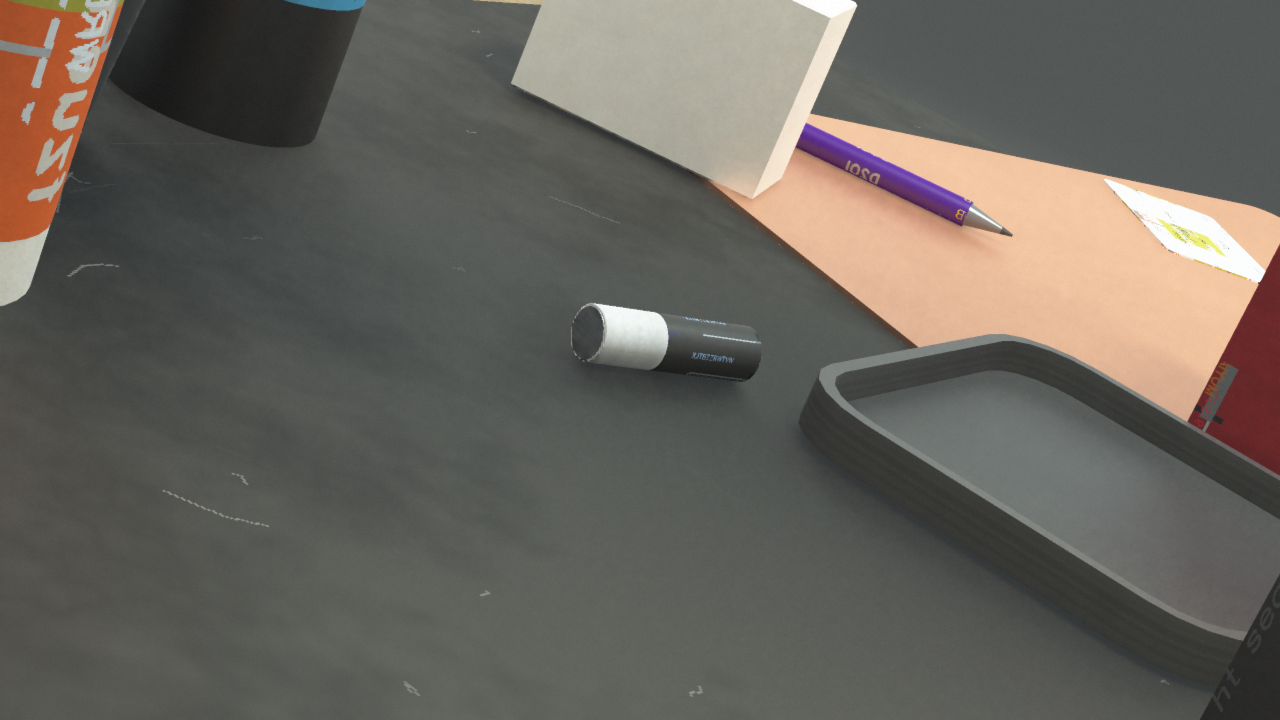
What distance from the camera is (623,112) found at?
76.5 centimetres

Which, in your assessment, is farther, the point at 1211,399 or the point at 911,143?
the point at 911,143

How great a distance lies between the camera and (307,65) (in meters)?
0.624

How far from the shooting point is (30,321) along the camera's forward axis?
0.474m

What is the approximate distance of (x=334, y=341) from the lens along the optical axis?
1.725ft

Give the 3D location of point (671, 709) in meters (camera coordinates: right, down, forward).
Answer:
(0.006, 0.063, 0.431)

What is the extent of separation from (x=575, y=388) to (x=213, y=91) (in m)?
0.136

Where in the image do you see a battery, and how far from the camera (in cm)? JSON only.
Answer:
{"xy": [665, 343], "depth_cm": 57.8}

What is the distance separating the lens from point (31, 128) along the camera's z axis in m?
0.456

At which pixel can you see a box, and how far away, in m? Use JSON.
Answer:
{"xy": [690, 76], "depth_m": 0.755}

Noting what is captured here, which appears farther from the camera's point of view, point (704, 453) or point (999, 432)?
point (999, 432)

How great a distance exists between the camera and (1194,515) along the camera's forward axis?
0.634 meters

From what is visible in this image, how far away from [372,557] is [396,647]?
3.1 centimetres

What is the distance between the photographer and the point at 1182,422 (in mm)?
674

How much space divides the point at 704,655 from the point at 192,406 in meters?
0.112

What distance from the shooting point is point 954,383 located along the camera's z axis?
65.7 centimetres

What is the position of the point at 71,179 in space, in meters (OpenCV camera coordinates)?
(-0.132, -0.042, 0.553)

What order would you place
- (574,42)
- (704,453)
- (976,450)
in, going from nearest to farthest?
(704,453)
(976,450)
(574,42)

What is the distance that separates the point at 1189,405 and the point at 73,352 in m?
0.394
